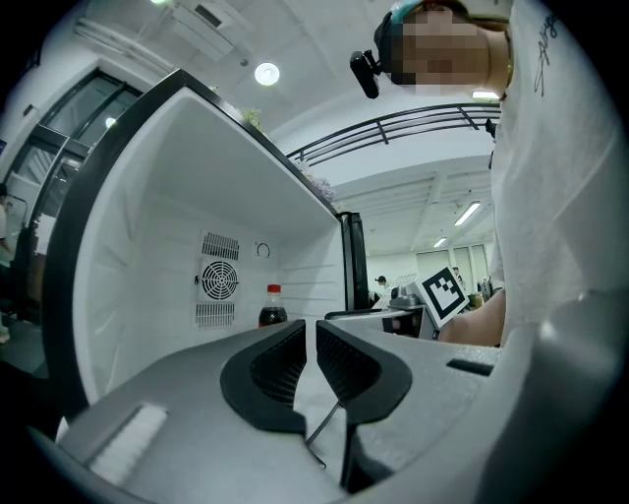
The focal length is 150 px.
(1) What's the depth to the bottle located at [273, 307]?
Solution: roughly 11.6 inches
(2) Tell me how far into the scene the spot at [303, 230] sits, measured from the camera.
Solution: roughly 15.3 inches
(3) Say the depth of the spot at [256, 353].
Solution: roughly 2.4 inches
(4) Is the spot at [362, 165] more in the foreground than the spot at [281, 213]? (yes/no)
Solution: no
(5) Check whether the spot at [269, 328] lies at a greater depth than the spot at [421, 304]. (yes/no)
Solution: no
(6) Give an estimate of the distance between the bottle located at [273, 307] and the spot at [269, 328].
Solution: roughly 8.6 inches
